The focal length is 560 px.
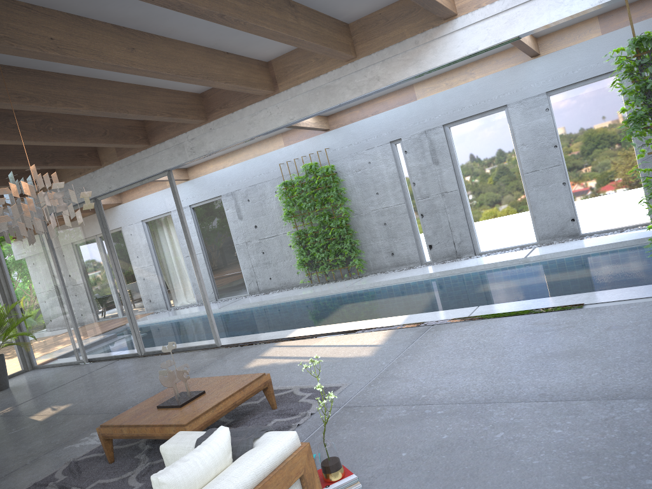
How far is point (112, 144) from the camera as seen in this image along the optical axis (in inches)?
302

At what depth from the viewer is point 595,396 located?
12.0 feet

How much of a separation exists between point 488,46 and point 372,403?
11.8ft

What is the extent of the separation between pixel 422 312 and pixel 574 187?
3.89m

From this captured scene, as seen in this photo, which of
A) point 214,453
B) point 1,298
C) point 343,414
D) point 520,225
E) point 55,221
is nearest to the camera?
point 214,453

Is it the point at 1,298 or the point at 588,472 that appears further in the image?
the point at 1,298

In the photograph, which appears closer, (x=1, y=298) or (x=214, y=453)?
(x=214, y=453)

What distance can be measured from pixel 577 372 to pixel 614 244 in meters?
4.91

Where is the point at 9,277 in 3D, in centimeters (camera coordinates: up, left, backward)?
(-65, 616, -1099)

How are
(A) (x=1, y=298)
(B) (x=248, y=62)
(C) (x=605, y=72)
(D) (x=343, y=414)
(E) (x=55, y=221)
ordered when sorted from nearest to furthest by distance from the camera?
1. (E) (x=55, y=221)
2. (D) (x=343, y=414)
3. (B) (x=248, y=62)
4. (C) (x=605, y=72)
5. (A) (x=1, y=298)

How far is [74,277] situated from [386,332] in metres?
6.18

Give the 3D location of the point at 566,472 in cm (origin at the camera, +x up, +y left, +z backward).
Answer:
(-118, -125, -293)

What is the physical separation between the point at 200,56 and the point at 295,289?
7.25m

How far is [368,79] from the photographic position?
6.27m

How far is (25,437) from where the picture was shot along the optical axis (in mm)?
6391

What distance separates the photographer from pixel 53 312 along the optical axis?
10463 millimetres

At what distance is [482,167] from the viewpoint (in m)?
10.1

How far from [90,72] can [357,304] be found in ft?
17.3

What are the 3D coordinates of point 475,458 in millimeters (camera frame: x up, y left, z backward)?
(-1254, -874, -3305)

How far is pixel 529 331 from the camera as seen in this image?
5.35 metres

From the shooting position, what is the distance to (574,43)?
29.6 ft

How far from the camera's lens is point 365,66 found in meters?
6.23

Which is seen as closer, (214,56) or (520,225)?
(214,56)
